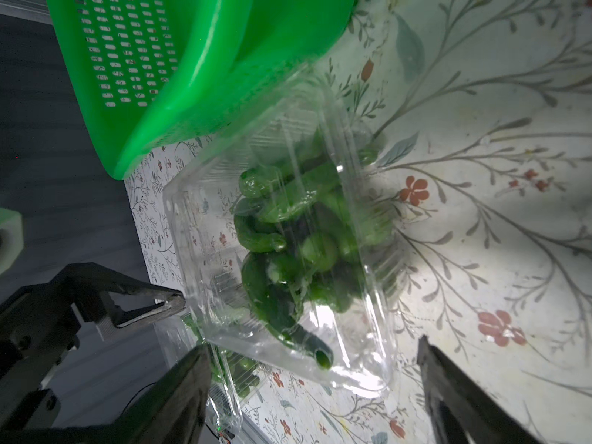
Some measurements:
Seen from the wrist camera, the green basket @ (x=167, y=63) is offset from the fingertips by 151 millimeters left.
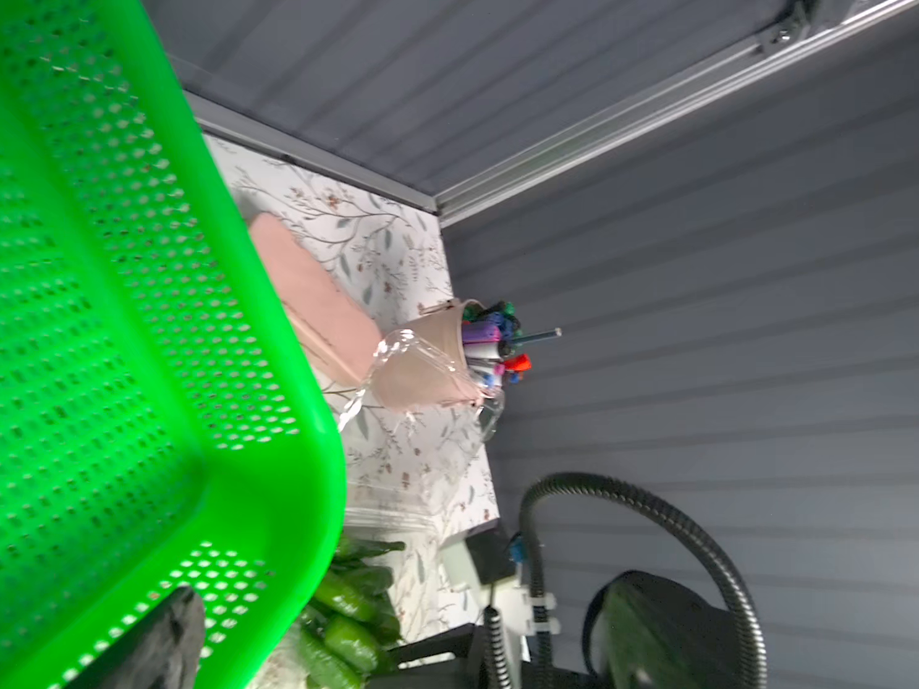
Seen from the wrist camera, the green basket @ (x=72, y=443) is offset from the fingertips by 178 millimeters left.
